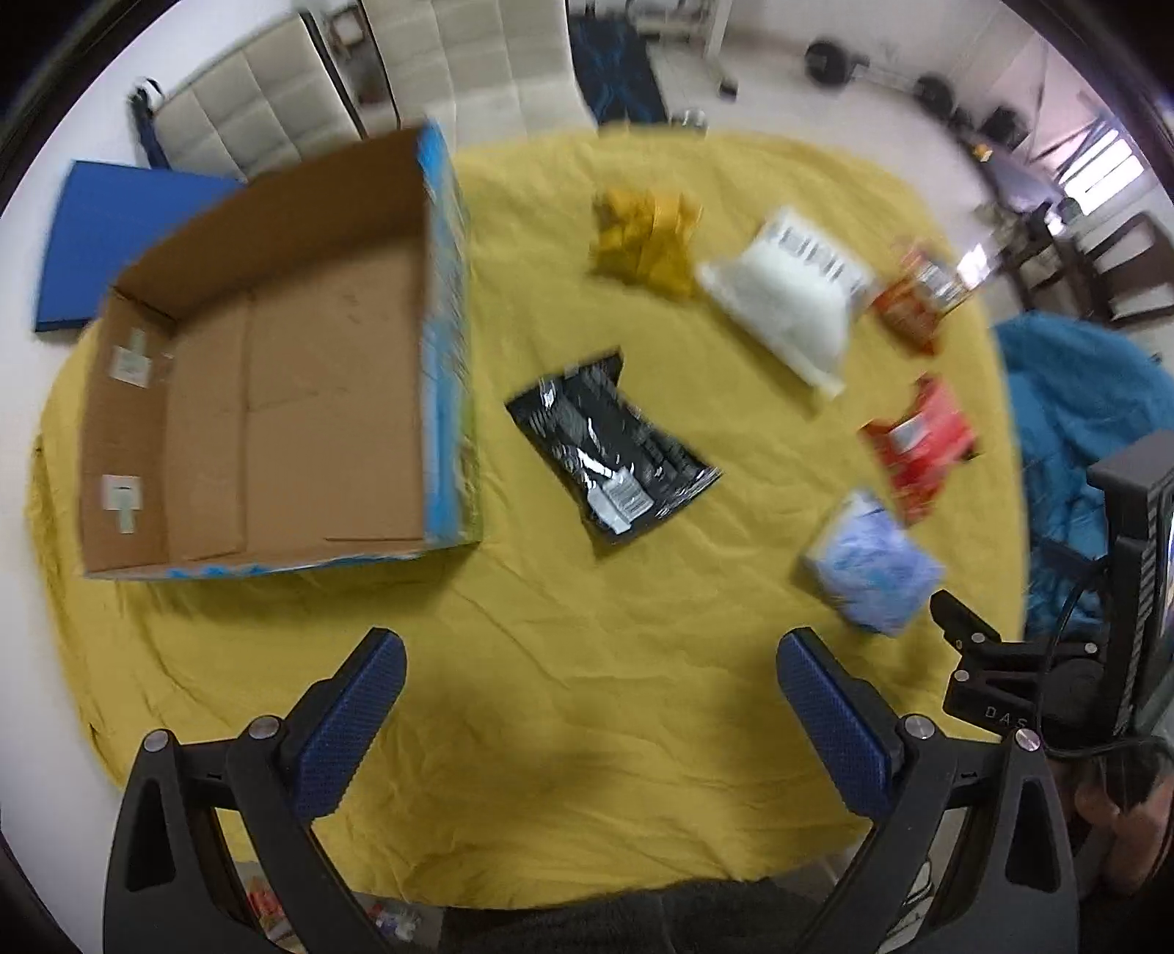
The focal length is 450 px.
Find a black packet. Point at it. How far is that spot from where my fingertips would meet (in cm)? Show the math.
Where the fingertips would meet: at (589, 614), depth ~ 13.1 cm
Black packet: at (613, 448), depth ~ 26.8 cm
Forward = object depth - fingertip depth = 26.8 - 13.1 = 13.7 cm
Right of the fingertips ~ 1.4 cm
Down from the fingertips ~ -6.4 cm
Distance = sqrt(forward**2 + right**2 + down**2) = sqrt(13.7**2 + 1.4**2 + (-6.4)**2) = 15.2 cm
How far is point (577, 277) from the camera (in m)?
0.29
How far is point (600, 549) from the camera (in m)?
0.28
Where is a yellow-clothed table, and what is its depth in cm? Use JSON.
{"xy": [587, 660], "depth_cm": 26.6}
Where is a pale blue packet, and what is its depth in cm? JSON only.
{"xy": [869, 573], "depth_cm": 25.3}
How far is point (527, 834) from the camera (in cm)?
25.2
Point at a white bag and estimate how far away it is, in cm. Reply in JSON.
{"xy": [793, 293], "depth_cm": 26.4}
